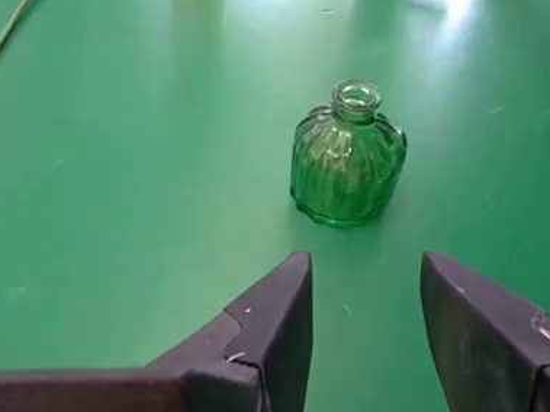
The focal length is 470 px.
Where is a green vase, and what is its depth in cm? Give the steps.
Location: (349, 154)
Edge pixels: (327, 223), (368, 82)
Apparent size = sqrt((368 - 327)^2 + (223 - 82)^2) = 147 px
Physical size ≈ 8.7 cm
Depth = focal length * physical size / apparent size = 470 * 8.7 / 147 = 27.8 cm
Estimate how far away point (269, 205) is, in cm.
29.8
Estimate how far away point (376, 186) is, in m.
0.28
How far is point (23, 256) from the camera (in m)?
0.26
